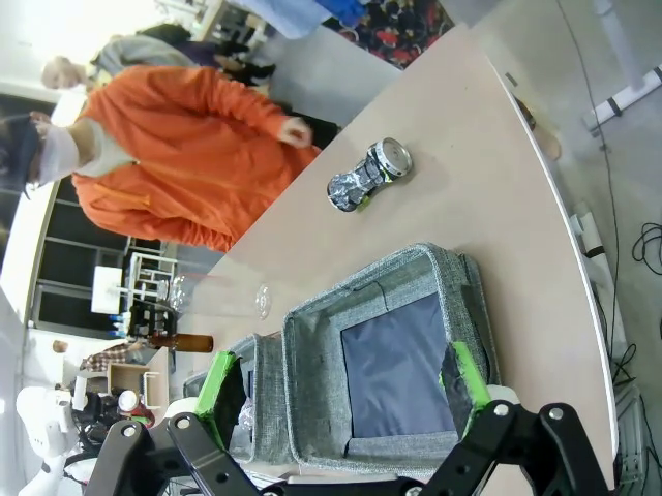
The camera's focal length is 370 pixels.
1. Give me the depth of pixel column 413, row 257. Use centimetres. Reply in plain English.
Close to 37.7 centimetres.
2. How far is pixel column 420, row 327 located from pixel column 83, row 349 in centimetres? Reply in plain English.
Roughly 507.2 centimetres.
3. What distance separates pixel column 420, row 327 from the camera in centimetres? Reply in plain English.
Maybe 43.3 centimetres.
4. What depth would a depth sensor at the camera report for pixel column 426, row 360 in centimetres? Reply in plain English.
Roughly 41.8 centimetres from the viewpoint.
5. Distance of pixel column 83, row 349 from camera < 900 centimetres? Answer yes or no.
yes
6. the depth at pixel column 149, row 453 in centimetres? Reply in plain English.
It's roughly 8.9 centimetres from the lens.
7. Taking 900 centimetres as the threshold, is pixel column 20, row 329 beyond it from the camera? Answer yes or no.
no
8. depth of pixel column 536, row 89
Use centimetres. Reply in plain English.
It's roughly 116.7 centimetres from the lens.
